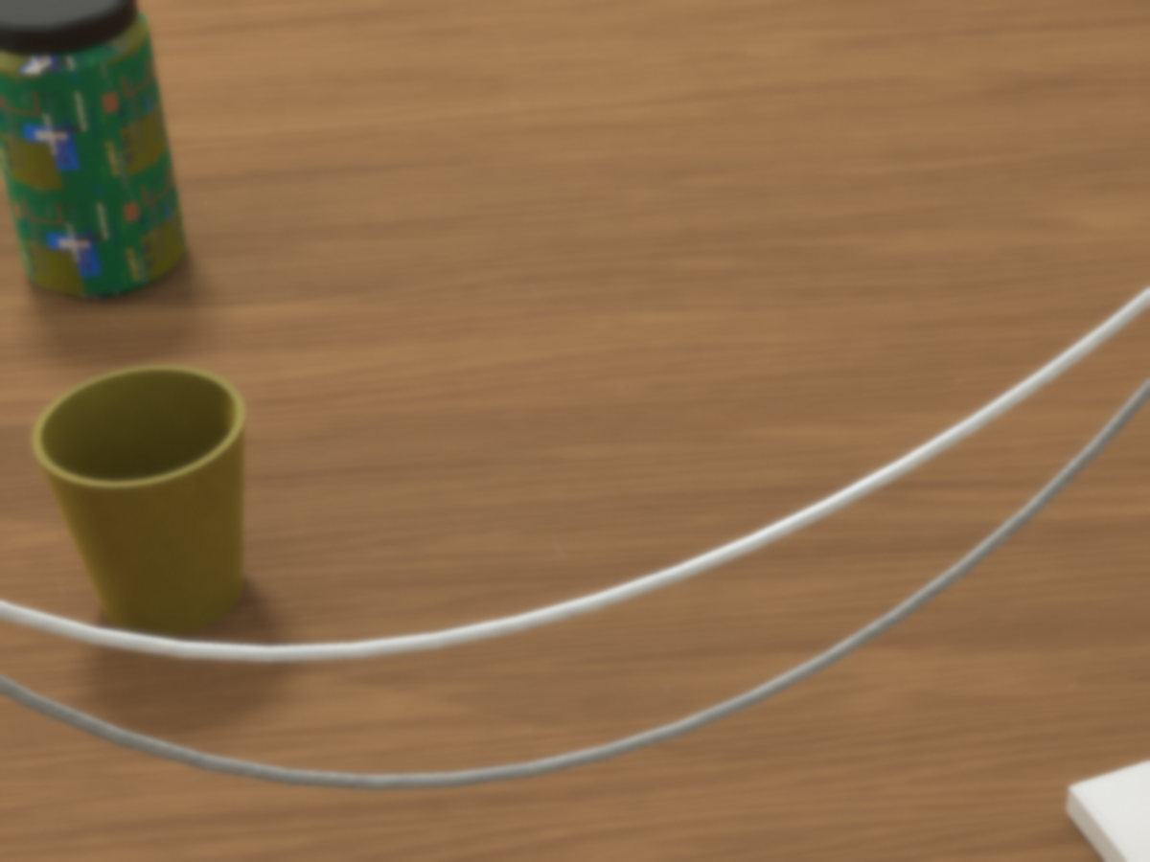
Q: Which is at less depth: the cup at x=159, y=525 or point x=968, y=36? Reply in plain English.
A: For the cup at x=159, y=525 versus point x=968, y=36, closer to the camera is the cup at x=159, y=525.
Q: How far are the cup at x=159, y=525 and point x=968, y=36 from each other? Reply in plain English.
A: As the crow flies, the cup at x=159, y=525 to point x=968, y=36 is 23.9 inches.
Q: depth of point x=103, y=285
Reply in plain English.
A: Along the camera's viewing axis, point x=103, y=285 is 39.1 inches out.
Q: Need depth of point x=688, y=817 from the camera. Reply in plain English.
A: Measured from the camera, point x=688, y=817 is 28.2 inches away.
